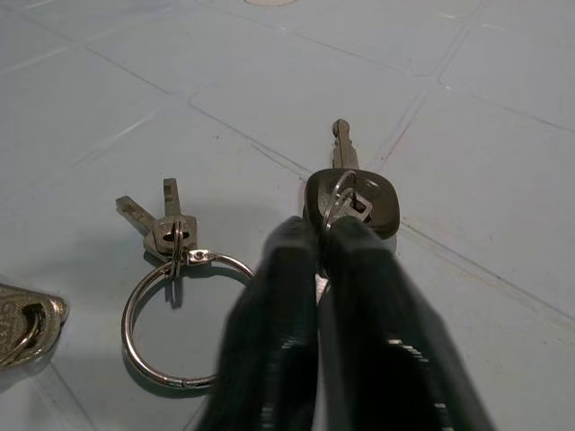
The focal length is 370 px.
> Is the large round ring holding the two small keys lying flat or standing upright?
It is lying flat on the surface.
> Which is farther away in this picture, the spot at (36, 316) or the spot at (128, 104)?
the spot at (128, 104)
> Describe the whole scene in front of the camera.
Several keys and metal rings lie on a pale, glossy surface marked with thin lines. A key with a dark head sits beyond the dark gripper jaws, and two small keys hang on a large ring to the left. Part of another metal piece shows at the left edge.
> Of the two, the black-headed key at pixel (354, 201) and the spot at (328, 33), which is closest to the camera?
the black-headed key at pixel (354, 201)
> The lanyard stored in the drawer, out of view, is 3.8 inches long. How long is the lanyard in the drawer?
The lanyard is 3.8 inches long.
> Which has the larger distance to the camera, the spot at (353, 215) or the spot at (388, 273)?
the spot at (353, 215)
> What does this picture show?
It shows a dark gripper reaching over keys and metal rings on a pale, shiny surface.
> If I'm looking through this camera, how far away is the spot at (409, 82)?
approximately 8.0 inches
